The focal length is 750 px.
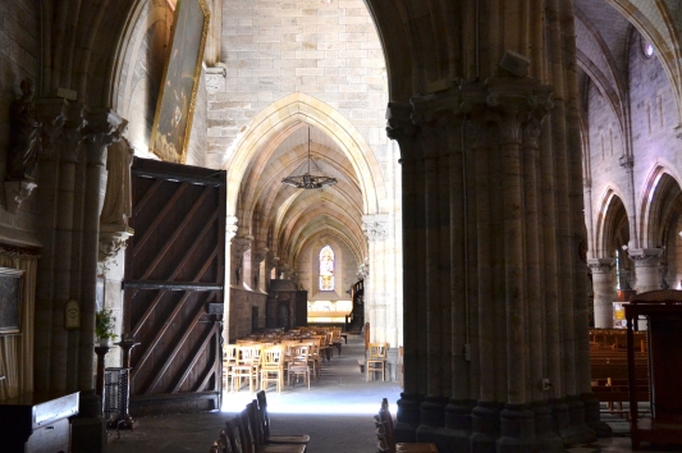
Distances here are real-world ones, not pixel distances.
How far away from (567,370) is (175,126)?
10027 mm

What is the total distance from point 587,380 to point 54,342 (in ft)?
20.0

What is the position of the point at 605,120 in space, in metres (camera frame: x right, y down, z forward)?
(10.64, -4.26, 30.61)

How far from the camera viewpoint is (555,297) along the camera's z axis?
817 cm

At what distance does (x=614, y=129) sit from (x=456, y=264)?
2362 cm

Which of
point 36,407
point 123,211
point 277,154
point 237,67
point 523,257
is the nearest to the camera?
point 36,407

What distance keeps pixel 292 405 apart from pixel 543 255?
6846 mm

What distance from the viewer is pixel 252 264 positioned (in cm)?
2906

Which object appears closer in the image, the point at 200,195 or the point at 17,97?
the point at 17,97

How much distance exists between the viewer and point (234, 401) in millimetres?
14461

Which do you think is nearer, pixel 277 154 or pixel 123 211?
pixel 123 211

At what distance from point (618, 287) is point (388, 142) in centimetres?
2398

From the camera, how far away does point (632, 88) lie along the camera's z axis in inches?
1098

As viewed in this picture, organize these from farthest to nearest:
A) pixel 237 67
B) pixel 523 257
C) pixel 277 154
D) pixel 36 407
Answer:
1. pixel 277 154
2. pixel 237 67
3. pixel 523 257
4. pixel 36 407

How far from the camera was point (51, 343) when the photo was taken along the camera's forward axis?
8.55 meters

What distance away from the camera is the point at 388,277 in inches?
822

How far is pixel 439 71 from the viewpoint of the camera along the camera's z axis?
8762 mm

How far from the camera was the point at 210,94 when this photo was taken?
21179 millimetres

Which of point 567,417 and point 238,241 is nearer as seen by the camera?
point 567,417

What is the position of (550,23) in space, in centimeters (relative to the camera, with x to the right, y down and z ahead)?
(253, -245, 910)

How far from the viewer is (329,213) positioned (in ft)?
149

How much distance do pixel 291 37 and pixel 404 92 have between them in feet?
42.1

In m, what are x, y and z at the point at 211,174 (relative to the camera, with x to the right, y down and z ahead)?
(-2.30, -0.92, 13.20)
